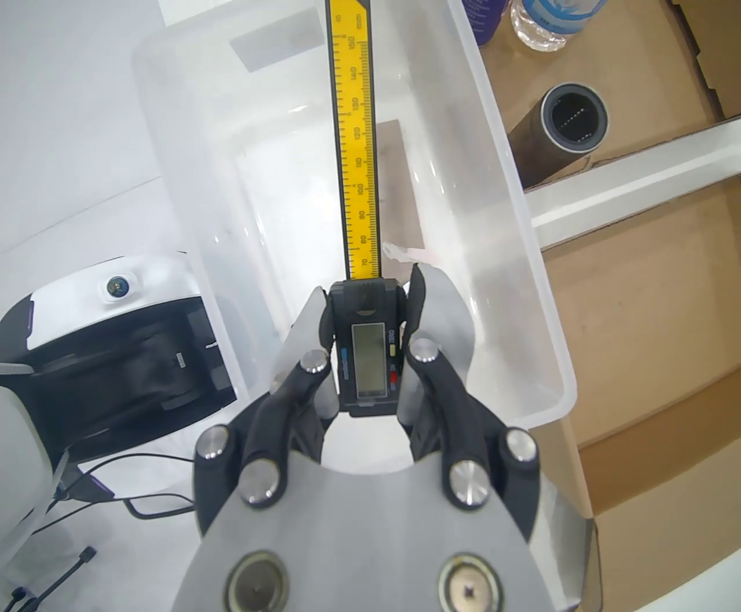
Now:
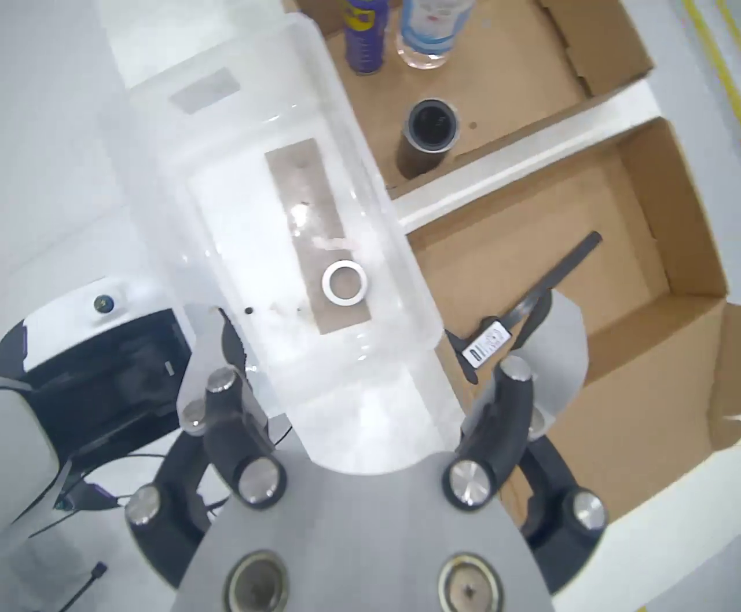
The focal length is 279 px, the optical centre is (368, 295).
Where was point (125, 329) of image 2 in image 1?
[140, 315]
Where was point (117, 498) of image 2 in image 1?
[113, 493]
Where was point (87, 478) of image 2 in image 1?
[82, 468]
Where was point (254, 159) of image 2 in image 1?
[321, 137]
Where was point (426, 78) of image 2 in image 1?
[540, 63]
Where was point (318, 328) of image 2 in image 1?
hidden
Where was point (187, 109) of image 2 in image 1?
[248, 64]
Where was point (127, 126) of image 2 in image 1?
[171, 74]
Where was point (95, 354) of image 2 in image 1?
[105, 339]
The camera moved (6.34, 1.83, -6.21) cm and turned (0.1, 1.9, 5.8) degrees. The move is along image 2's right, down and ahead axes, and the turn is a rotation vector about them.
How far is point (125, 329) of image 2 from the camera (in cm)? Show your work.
Same point in image 1: (140, 315)
Lens distortion: too large to triangulate
Depth by eye ≈ 69.7 cm
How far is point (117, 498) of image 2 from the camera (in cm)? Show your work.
Same point in image 1: (113, 493)
Lens distortion: too large to triangulate
Depth by eye ≈ 69.1 cm
